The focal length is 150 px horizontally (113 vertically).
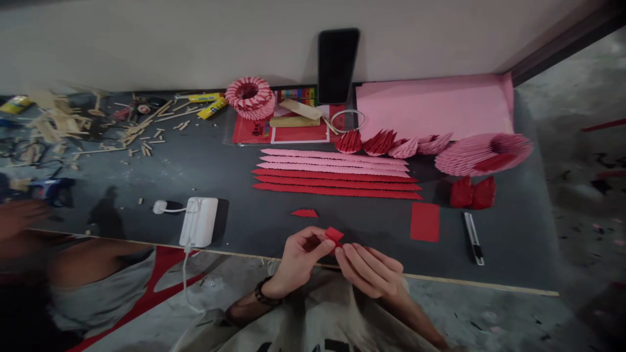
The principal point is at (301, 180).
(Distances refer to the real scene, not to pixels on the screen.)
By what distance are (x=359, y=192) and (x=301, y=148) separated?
20.2 cm

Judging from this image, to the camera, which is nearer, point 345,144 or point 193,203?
point 345,144

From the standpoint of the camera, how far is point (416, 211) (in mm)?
333

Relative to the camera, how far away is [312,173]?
0.379m

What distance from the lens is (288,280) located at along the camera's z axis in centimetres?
24.6

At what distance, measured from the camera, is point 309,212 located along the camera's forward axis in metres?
0.360

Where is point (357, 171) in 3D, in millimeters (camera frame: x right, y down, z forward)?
(131, -27, 363)

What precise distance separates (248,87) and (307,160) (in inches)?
11.56

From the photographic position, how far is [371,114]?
0.385m

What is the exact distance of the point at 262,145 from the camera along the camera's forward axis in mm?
411

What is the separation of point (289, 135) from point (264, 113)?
0.326 feet

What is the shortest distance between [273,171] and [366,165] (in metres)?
0.228

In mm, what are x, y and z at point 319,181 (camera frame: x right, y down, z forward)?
(44, 7, 371)

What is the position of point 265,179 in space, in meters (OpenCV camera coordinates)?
(-0.090, -0.002, 0.391)

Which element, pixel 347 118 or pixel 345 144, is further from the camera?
pixel 347 118

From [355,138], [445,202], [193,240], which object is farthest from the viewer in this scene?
[193,240]

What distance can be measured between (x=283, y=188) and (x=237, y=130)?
10.03 inches

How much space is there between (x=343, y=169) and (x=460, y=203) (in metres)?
0.250

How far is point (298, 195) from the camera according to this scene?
0.373m

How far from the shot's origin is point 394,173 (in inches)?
13.74

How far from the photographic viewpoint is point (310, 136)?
399 mm

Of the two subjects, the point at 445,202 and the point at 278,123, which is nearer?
the point at 445,202

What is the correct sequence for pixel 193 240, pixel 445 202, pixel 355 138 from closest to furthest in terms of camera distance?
1. pixel 355 138
2. pixel 445 202
3. pixel 193 240
